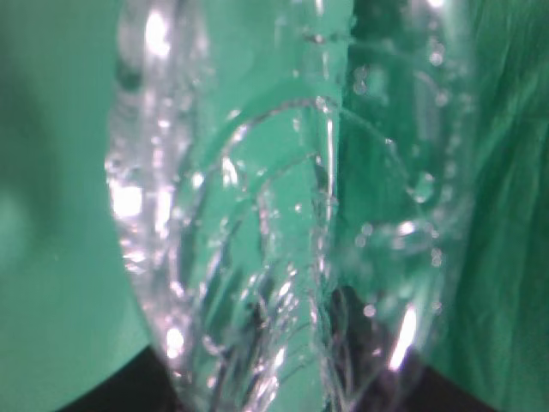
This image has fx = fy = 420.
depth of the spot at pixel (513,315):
14.0 inches.
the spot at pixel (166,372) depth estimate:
3.0 inches.
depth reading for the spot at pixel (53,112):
6.2 inches.
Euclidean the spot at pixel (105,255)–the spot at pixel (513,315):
13.1 inches.
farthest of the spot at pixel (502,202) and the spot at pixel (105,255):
The spot at pixel (502,202).
